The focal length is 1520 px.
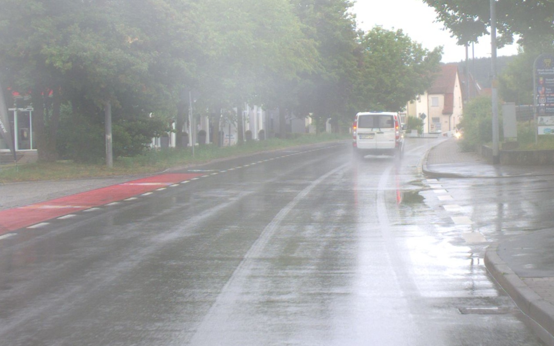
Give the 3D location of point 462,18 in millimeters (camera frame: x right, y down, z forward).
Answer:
(5498, -4535, 44879)

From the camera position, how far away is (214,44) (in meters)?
47.5

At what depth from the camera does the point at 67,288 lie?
41.5 m

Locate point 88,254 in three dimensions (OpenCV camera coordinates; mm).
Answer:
(-5160, 2216, 41885)

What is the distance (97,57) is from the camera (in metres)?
40.6

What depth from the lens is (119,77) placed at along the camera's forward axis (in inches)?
1612

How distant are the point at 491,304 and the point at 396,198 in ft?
146

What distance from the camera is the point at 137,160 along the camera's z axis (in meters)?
45.7

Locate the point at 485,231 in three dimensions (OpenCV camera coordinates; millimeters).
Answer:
(2744, 771, 19966)

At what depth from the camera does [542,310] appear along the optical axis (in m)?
11.7

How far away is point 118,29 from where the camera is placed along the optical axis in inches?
1650

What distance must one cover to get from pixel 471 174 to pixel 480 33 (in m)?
7.86

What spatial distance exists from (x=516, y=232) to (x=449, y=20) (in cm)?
2551

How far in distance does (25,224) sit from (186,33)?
22344 mm

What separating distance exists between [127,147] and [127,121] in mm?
4626

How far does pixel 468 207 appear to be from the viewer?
25126 mm

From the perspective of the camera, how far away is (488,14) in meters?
44.3
